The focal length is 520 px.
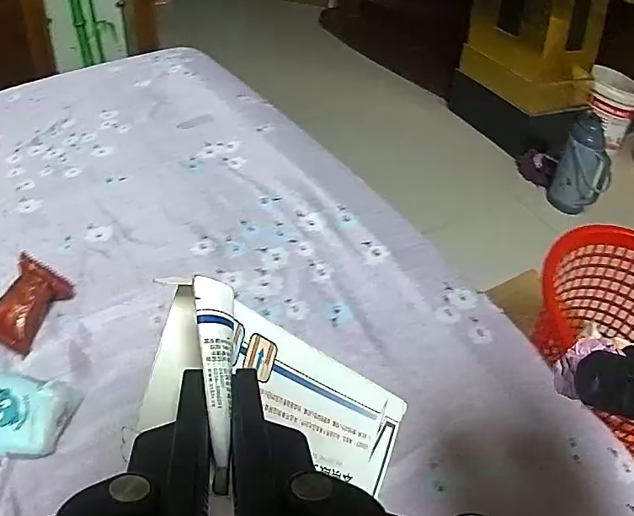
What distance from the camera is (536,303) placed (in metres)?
0.58

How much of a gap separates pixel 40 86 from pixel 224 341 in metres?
0.70

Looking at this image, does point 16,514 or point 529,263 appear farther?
point 529,263

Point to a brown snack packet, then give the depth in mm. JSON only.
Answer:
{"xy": [23, 297], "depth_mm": 324}

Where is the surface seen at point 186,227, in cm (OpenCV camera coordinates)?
(-11.2, -2.6, 43.5)

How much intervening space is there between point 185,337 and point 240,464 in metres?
0.06

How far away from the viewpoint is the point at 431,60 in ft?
8.19

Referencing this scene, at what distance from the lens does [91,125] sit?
0.56 meters

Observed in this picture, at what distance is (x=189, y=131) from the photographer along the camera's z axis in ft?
1.83

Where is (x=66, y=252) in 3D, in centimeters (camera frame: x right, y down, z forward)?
(-21.0, -0.4, 40.0)

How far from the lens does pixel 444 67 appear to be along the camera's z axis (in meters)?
2.42

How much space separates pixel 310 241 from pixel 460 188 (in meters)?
1.56

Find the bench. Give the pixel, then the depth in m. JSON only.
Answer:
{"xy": [140, 160], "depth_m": 0.512}

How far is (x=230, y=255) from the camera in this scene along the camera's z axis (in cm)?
41.1

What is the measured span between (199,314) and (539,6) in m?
2.05

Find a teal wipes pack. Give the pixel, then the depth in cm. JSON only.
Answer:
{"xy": [9, 413], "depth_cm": 26.1}

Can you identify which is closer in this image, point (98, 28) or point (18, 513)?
point (18, 513)

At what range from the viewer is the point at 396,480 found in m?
0.28

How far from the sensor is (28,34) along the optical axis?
94.1cm

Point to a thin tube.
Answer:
(215, 356)
